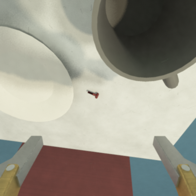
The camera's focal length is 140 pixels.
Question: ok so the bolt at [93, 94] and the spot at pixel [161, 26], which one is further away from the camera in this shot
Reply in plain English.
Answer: Of the two, the bolt at [93, 94] and the spot at pixel [161, 26], the farther is the bolt at [93, 94].

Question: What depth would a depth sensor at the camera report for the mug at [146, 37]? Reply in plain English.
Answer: The estimated depth of the mug at [146, 37] from the camera is 14.7 cm.

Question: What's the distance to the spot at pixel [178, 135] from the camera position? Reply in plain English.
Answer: The spot at pixel [178, 135] appears at a camera distance of 28.3 cm.

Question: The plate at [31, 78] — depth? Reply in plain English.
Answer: The range from the camera to the plate at [31, 78] is 22.1 cm.

